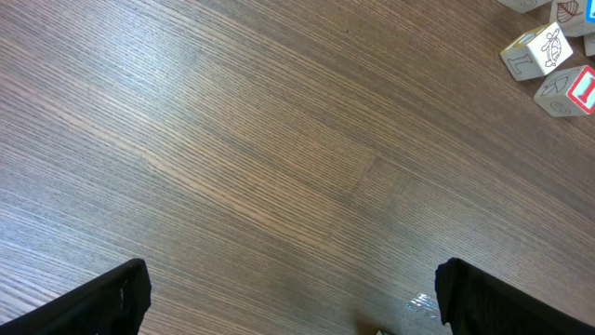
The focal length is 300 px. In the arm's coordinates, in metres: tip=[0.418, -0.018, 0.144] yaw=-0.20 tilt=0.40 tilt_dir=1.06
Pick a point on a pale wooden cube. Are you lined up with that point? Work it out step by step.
Pale wooden cube: pixel (564, 96)
Going straight down, the gripper lands at: (272, 194)
Offset right in the picture ≈ 0.239 m
Offset up in the picture ≈ 0.084 m
Picture right, in the arm's axes = (cos(yaw), sin(yaw)) = (cos(-0.20), sin(-0.20)) = (0.980, -0.199)
Picture up, in the arm's axes = (-sin(yaw), cos(yaw)) = (0.199, 0.980)
Move = offset right × picture right + offset up × picture up = 0.239 × (0.980, -0.199) + 0.084 × (0.199, 0.980) = (0.251, 0.035) m
Goal = tip + move = (0.418, -0.018) + (0.251, 0.035) = (0.669, 0.017) m
Distance to move = √(0.251² + 0.035²) = 0.253 m
Lined up (within 0.02 m)? 0.253 ≥ 0.02, so no
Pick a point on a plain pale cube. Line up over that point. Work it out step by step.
Plain pale cube: pixel (540, 49)
Going straight down, the gripper lands at: (272, 194)
Offset right in the picture ≈ 0.209 m
Offset up in the picture ≈ 0.118 m
Picture right, in the arm's axes = (cos(yaw), sin(yaw)) = (cos(-0.20), sin(-0.20)) = (0.980, -0.199)
Picture up, in the arm's axes = (-sin(yaw), cos(yaw)) = (0.199, 0.980)
Move = offset right × picture right + offset up × picture up = 0.209 × (0.980, -0.199) + 0.118 × (0.199, 0.980) = (0.228, 0.074) m
Goal = tip + move = (0.418, -0.018) + (0.228, 0.074) = (0.646, 0.056) m
Distance to move = √(0.228² + 0.074²) = 0.240 m
Already lined up (within 0.02 m)? 0.240 ≥ 0.02, so no
